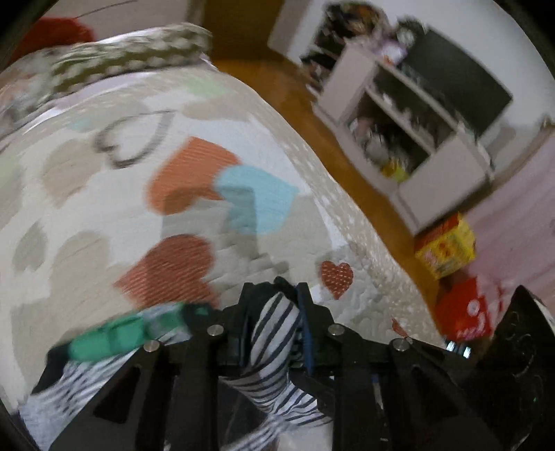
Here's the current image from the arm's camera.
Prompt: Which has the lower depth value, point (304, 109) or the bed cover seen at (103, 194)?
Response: the bed cover seen at (103, 194)

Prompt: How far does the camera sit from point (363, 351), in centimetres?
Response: 6.2 cm

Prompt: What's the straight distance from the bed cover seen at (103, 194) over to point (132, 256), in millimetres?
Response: 88 mm

